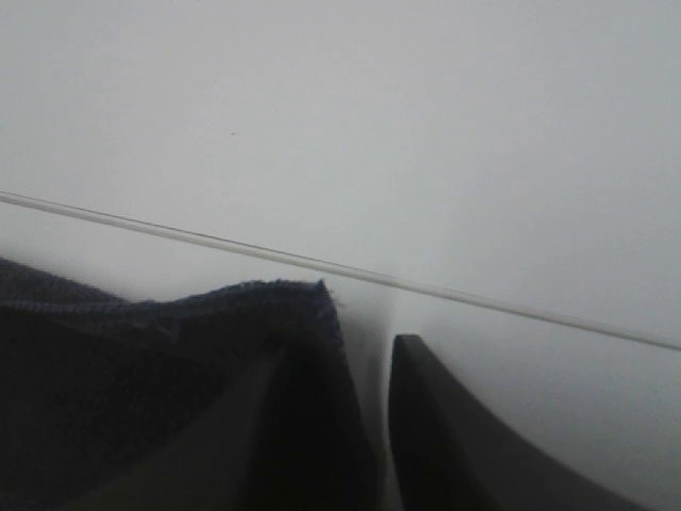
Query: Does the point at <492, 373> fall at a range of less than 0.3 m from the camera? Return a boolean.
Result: True
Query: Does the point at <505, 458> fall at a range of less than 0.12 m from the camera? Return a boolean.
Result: True
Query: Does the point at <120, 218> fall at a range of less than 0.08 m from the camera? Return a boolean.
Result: False
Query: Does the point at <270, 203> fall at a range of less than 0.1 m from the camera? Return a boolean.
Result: False
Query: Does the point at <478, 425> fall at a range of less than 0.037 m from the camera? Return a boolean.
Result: False
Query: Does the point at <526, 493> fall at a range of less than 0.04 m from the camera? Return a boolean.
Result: False
